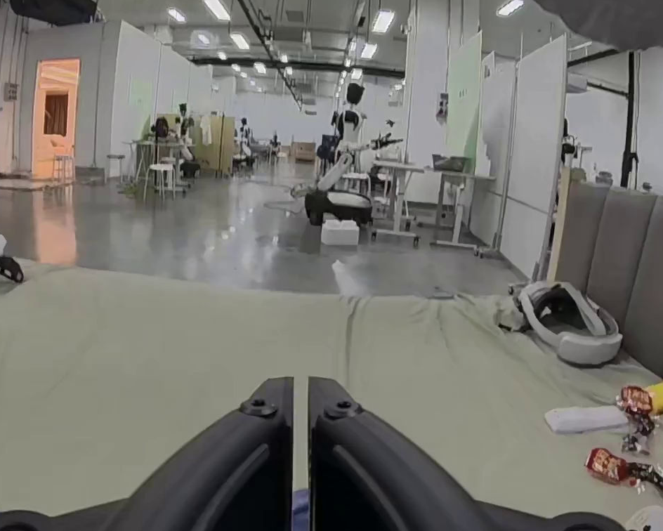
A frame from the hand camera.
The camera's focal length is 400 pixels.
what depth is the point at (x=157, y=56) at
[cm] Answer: From where the picture was taken, the point at (x=157, y=56) is about 645 cm away.
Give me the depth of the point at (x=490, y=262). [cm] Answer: From the lens, the point at (x=490, y=262) is about 340 cm away.
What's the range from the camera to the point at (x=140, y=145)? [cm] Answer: Measured from the camera, the point at (x=140, y=145) is 596 cm away.
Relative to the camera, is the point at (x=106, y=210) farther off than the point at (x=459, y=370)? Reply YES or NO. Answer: YES.
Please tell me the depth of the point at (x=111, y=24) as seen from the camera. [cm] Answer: The camera is separated from the point at (x=111, y=24) by 552 cm.
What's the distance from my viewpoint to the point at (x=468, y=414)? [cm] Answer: The point at (x=468, y=414) has a depth from the camera of 57 cm.
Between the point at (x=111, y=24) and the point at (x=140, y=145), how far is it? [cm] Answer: Measured point to point, the point at (x=140, y=145) and the point at (x=111, y=24) are 244 cm apart.
